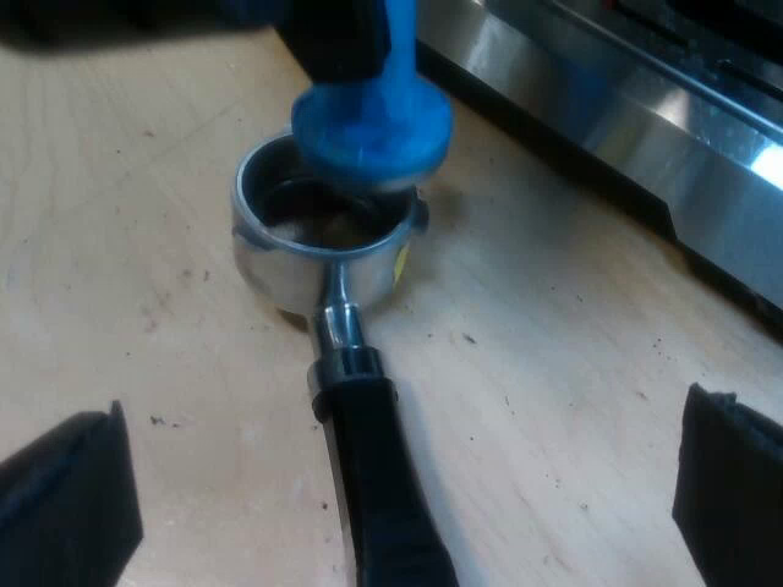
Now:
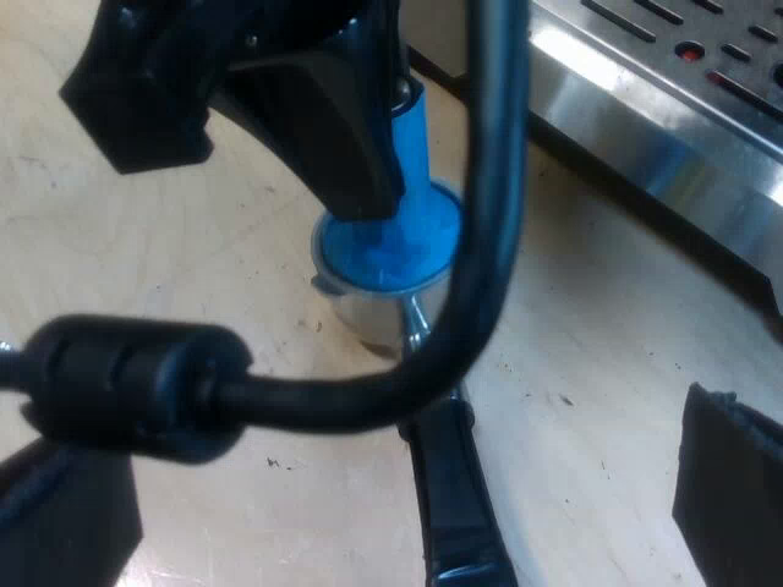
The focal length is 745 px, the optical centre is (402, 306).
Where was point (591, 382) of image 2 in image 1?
[494, 319]
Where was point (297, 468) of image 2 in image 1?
[185, 425]
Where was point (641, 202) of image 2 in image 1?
[540, 138]
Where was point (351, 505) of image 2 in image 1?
[245, 459]
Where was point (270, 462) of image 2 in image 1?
[155, 421]
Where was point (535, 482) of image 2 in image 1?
[438, 423]
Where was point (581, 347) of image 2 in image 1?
[483, 285]
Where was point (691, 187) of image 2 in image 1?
[587, 114]
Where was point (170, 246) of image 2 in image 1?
[38, 197]
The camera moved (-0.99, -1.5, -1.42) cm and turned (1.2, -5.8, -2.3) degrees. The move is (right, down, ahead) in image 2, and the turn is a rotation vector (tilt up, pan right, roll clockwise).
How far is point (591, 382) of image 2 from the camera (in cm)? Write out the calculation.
In image 1: (494, 319)
Lens distortion: small
Corrected for the turn = (494, 319) rotated by (-1.2, 5.8, 2.3) degrees = (571, 340)
Disparity in y = 340 - 382 = -42 px
Pixels from centre = 340 - 306 = 34 px
Depth = (focal length * move down - pixels from centre * move ahead) / disparity = (745 * (-1.5) - 34 * (-1.42)) / (-42) = (-1117.5 - (-48.28)) / (-42) = -1069.22 / (-42) = 25.5 cm
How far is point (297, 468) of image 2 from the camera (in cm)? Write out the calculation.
In image 1: (185, 425)
Lens distortion: small
Corrected for the turn = (185, 425) rotated by (-1.2, 5.8, 2.3) degrees = (259, 431)
Disparity in x = 259 - 297 = -38 px
Pixels from centre = 259 - 402 = -143 px
Depth = (focal length * move right - pixels from centre * move ahead) / disparity = (745 * (-0.99) - (-143) * (-1.42)) / (-38) = (-737.55 - 203.06) / (-38) = -940.61 / (-38) = 24.8 cm
